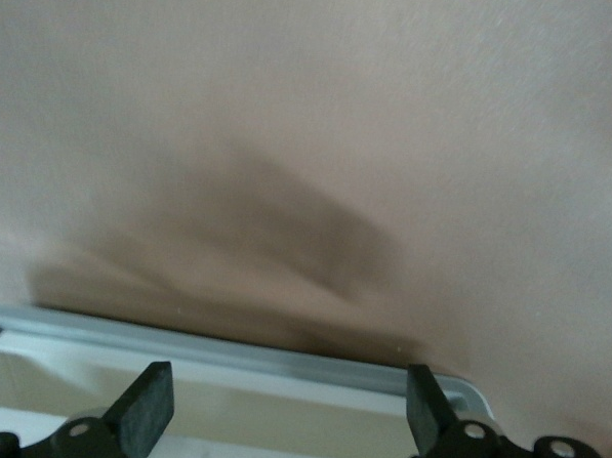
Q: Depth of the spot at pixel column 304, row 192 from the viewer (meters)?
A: 0.182 m
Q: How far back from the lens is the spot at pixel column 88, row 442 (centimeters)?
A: 10.2 cm
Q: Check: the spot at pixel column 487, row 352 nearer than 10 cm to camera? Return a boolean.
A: false
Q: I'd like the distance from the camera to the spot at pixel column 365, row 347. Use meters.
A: 0.221 m
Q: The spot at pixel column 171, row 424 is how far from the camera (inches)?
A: 9.0 in
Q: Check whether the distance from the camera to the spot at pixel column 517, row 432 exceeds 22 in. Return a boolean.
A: false
